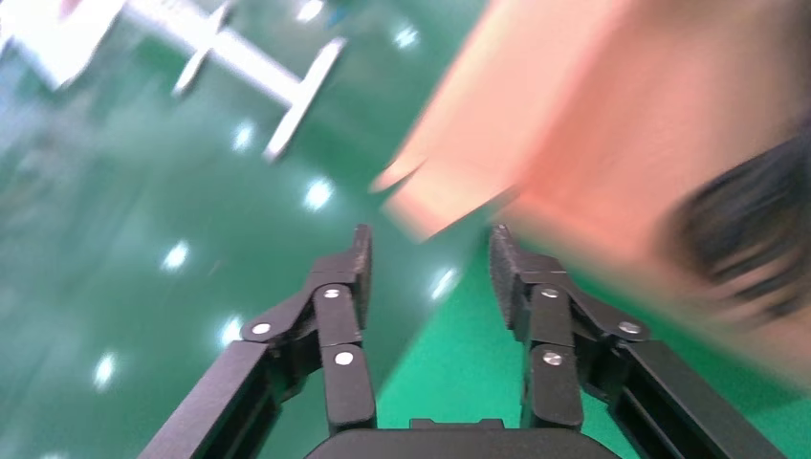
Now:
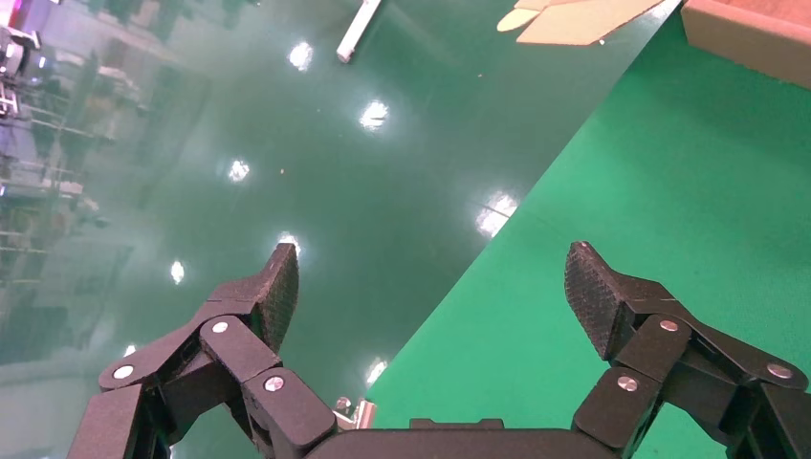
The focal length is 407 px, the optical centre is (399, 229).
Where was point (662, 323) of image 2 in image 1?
on the gripper
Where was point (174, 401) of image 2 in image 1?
on the gripper
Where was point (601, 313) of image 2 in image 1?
on the gripper
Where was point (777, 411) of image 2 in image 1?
on the gripper
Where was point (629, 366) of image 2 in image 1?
on the gripper
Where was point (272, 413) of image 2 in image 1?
on the gripper
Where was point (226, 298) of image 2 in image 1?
on the gripper
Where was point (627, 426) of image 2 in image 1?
on the gripper
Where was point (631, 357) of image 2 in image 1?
on the gripper
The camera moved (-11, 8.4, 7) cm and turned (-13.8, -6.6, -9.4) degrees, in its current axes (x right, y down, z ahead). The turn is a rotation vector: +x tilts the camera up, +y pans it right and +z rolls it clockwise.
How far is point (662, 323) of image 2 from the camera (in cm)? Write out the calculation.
Match in image 1: it moves with the camera, so can't triangulate
Estimated depth ~ 10.5 cm
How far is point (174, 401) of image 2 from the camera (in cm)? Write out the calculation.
Match in image 1: it moves with the camera, so can't triangulate
Estimated depth ~ 9.5 cm
